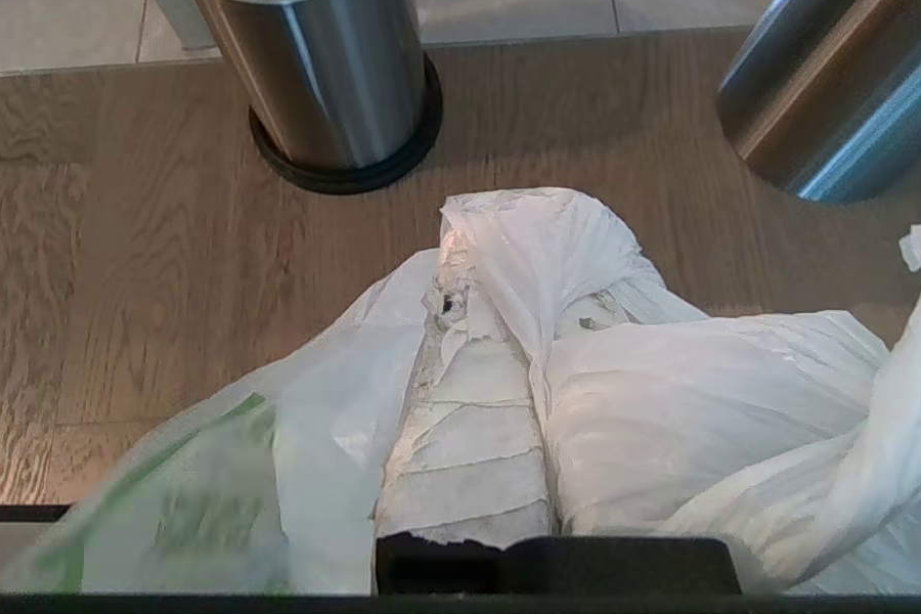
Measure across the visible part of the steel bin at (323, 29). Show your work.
True size ≈ 16.9 cm
Edges: (221, 51), (415, 10)
Apparent size = sqrt((415 - 221)^2 + (51 - 10)^2) = 198 px
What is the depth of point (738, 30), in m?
0.83
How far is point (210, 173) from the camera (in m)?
0.77
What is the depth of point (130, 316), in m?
0.72
